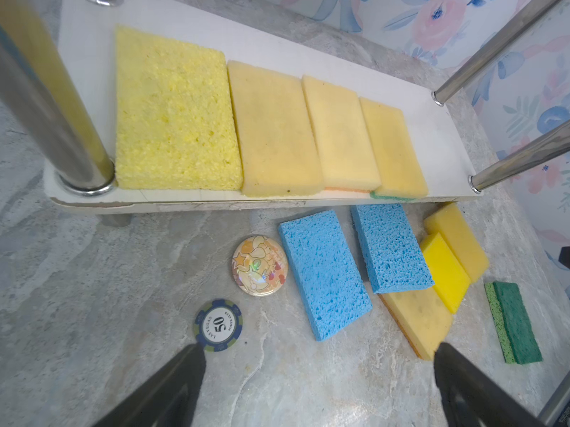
Input: Bucketing x into two bins where bin 0 is the right half, which does the green sponge @ (496,310) fall in, column 1 or column 0?
Output: column 0
Input: Would it be incorrect to say the blue poker chip @ (218,323) sits farther from the lens than the orange-yellow sponge @ (446,223)?
Output: yes
Input: With y growing downward, would a filter keeping objects whose y is greater than the y of the orange-yellow sponge @ (446,223) keep the green sponge @ (496,310)?
Output: yes
Input: If the arm is centered on the blue poker chip @ (218,323) and needs to be centered on the orange-yellow sponge @ (446,223), does it move left or right in the camera view?
Output: right
Input: With the camera's rightward direction counted as positive, is the sideways correction the gripper needs to line up with the green sponge @ (496,310) positive or negative?
Output: positive
Input: Suppose someone stood far beyond both objects, looking straight back toward the camera. Which would be farther from them, the blue poker chip @ (218,323) or the green sponge @ (496,310)?
Output: the blue poker chip
